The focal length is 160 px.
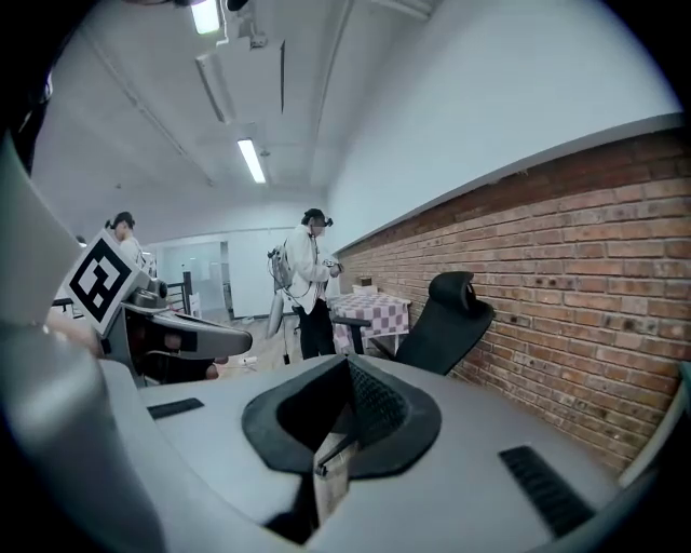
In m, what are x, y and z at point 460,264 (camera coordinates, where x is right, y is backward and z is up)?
(0.653, -0.833, 0.062)

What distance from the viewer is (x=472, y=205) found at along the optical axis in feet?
2.32

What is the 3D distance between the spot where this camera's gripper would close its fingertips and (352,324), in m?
0.92

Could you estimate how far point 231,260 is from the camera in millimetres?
3270

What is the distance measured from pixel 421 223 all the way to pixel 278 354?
86.44 inches

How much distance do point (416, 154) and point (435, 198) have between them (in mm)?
355

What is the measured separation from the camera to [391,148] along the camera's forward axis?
3.609 ft

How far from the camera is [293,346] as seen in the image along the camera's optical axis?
2162 millimetres

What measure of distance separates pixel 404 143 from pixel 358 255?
1642 millimetres

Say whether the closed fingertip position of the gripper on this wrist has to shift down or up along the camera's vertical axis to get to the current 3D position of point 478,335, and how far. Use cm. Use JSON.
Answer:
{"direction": "down", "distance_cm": 15.7}

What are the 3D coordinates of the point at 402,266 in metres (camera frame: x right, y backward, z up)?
(0.486, -1.411, 0.076)

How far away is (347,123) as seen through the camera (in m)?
1.83

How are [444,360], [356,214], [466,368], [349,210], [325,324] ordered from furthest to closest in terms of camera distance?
[349,210] → [356,214] → [325,324] → [466,368] → [444,360]

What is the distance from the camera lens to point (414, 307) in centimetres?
127.7

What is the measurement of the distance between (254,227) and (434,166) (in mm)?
3734

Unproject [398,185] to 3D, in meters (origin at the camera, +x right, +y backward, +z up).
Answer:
(0.385, -1.106, 0.674)

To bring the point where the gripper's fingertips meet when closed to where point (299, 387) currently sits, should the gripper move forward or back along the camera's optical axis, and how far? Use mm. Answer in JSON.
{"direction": "back", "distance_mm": 39}

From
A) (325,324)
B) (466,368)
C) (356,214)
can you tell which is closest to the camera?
(466,368)

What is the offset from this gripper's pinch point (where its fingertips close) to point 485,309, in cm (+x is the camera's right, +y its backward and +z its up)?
(51.3, -38.2, -7.5)

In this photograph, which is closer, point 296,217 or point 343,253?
point 343,253

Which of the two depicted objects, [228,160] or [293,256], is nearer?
[293,256]

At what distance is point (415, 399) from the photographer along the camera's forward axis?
5.6 cm

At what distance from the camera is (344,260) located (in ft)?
10.61

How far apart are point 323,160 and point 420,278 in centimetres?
284.6

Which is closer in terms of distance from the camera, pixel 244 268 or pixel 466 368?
pixel 466 368

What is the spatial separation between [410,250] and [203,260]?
4432mm

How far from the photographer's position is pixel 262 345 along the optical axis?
2171 mm
